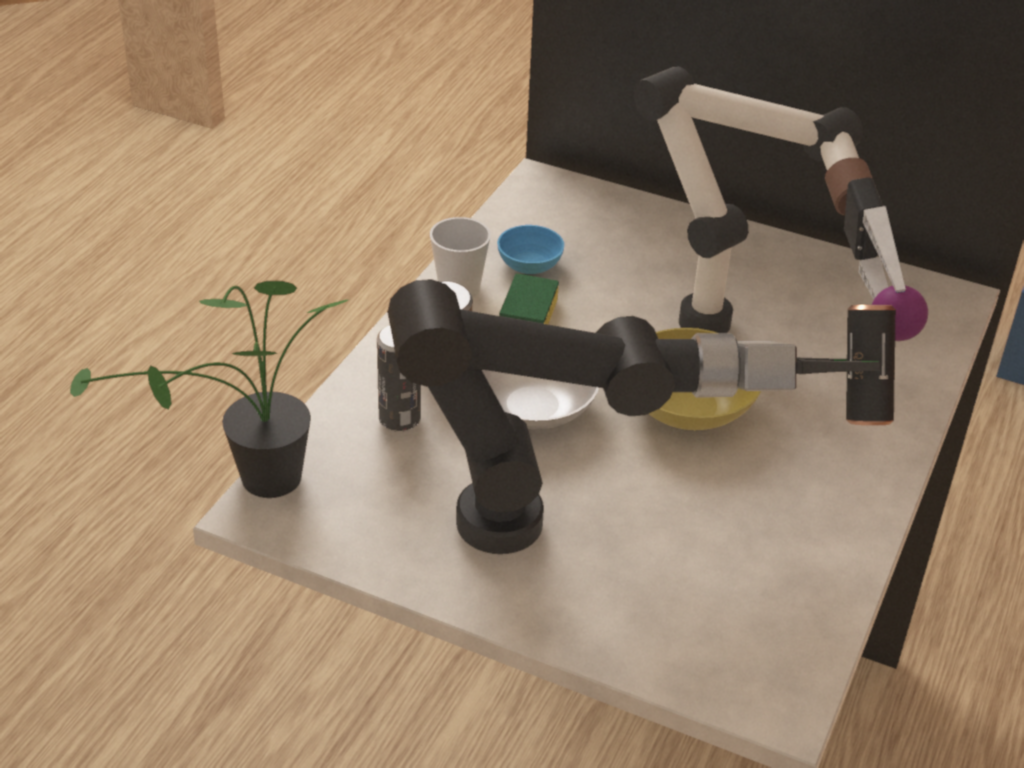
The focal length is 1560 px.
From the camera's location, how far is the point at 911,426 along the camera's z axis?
6.518ft

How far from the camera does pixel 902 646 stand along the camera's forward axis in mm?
2749

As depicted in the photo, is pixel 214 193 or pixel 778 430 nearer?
pixel 778 430

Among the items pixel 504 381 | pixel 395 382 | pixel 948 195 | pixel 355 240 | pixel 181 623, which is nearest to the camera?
pixel 395 382

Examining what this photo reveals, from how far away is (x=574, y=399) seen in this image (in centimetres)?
198.8

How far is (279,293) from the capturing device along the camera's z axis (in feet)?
5.651

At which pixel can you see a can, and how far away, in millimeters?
(395, 389), 1895 millimeters

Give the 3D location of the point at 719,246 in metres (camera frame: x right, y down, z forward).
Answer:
(0.266, -0.176, 2.006)

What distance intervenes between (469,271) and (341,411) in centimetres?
28.9

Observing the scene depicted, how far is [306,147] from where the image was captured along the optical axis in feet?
13.358

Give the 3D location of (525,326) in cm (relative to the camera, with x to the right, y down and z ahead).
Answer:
(1.4, -6.1, 165.3)

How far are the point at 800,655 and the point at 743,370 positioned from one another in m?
0.314

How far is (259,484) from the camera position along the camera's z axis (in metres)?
1.826

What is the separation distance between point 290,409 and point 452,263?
0.385 meters

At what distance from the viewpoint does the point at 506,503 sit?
1744 millimetres

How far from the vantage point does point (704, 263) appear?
6.725ft

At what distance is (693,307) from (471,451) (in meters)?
0.519

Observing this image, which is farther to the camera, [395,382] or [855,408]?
[395,382]
